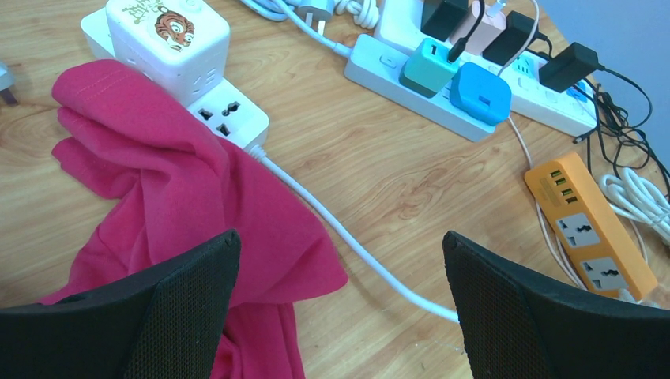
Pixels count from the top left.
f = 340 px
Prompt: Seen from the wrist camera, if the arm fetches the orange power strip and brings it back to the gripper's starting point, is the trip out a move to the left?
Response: no

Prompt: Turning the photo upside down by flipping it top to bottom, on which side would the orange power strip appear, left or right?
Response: right

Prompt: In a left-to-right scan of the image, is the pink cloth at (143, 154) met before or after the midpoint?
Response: before

